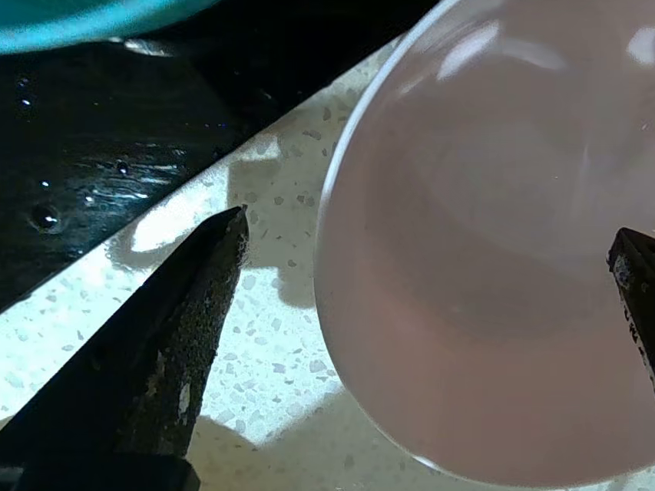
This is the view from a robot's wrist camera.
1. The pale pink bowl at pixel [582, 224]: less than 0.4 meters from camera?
Yes.
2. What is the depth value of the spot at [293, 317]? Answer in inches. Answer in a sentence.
Seen from the camera, the spot at [293, 317] lies at a depth of 5.8 inches.
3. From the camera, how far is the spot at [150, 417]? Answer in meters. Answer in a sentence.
Looking through the camera, the spot at [150, 417] is about 0.074 meters away.
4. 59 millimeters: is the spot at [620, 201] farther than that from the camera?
Yes.
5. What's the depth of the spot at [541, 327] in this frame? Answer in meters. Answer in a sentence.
The spot at [541, 327] sits 0.156 meters from the camera.
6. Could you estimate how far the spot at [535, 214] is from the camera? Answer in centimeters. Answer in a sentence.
Measured from the camera, the spot at [535, 214] is 14.6 centimeters away.
